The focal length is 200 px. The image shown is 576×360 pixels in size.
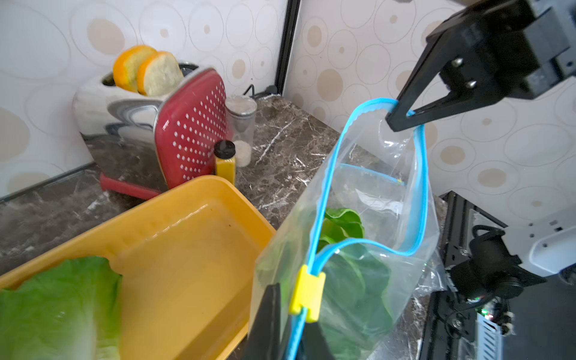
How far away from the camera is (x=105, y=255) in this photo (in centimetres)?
32.3

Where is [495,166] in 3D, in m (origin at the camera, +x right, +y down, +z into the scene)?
(0.587, -0.036, 0.561)

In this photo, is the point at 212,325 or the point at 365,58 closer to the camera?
the point at 212,325

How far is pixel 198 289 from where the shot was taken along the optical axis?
1.098ft

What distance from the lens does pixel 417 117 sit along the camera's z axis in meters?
0.19

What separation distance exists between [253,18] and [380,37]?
15.07 inches

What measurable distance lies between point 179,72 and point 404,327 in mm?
615

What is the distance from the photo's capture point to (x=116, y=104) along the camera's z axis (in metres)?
0.31

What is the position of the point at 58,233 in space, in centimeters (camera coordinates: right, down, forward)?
(-39.5, 8.8, 34.8)

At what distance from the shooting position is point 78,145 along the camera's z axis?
44.1 centimetres

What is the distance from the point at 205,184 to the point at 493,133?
0.73 m

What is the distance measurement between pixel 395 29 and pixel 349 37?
0.13 meters

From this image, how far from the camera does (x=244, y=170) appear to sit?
525 mm

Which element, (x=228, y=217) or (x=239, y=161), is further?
(x=239, y=161)

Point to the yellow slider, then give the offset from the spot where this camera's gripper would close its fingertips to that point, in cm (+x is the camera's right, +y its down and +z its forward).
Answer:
(306, 288), offset (0.8, -1.3, -2.1)

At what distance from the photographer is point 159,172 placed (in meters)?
0.35

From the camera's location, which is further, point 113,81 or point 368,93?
point 368,93

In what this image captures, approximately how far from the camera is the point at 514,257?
0.33 metres
